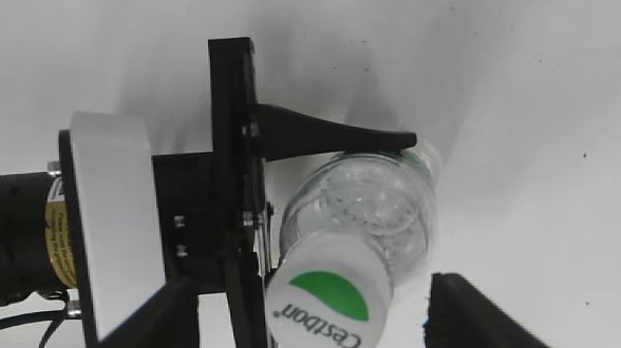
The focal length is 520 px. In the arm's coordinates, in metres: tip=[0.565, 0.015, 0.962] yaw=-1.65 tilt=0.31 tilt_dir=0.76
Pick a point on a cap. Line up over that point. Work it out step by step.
Cap: at (327, 315)
Going straight down, the gripper lands at: (322, 299)
Offset right in the image ≈ 0.001 m
Offset up in the image ≈ -0.004 m
Image right, in the arm's axes = (cos(yaw), sin(yaw)) = (cos(-1.65), sin(-1.65)) = (-0.079, -0.997)
Image up, in the arm's axes = (-sin(yaw), cos(yaw)) = (0.997, -0.079)
Move = offset right × image right + offset up × image up = 0.001 × (-0.079, -0.997) + (-0.004) × (0.997, -0.079) = (-0.004, -0.001) m
Goal = tip + move = (0.565, 0.015) + (-0.004, -0.001) = (0.561, 0.014) m
Distance to move = √((-0.004)² + (-0.001)²) = 0.004 m
Lined up before moving (within 0.02 m)? 0.004 < 0.02, so yes
